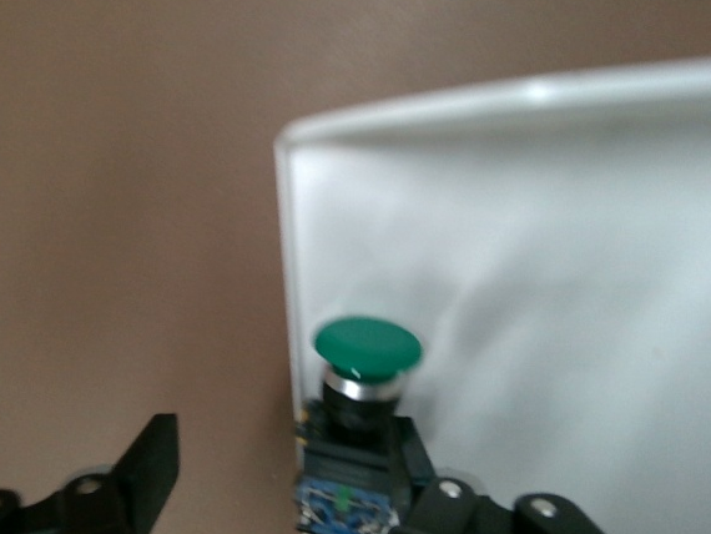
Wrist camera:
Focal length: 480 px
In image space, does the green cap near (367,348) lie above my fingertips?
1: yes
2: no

1: yes

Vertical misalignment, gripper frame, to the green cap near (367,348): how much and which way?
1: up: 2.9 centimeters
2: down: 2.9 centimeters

1: up: 2.9 centimeters

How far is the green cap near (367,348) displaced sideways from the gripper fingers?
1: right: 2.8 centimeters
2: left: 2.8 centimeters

1: right: 2.8 centimeters

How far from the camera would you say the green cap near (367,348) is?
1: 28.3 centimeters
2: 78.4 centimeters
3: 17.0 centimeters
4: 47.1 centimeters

3: 17.0 centimeters

